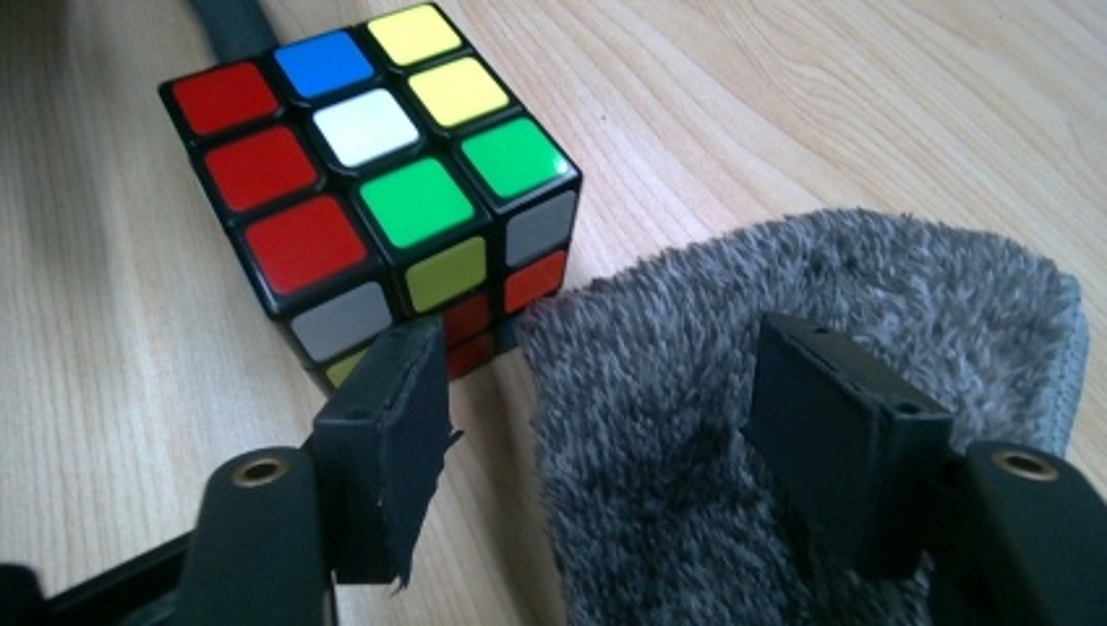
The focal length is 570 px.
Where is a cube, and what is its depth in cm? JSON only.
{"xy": [390, 181], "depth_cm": 10.2}
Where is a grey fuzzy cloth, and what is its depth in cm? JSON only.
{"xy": [682, 546], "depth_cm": 10.6}
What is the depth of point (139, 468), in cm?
12.3
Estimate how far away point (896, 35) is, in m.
0.220
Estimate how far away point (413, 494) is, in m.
0.075
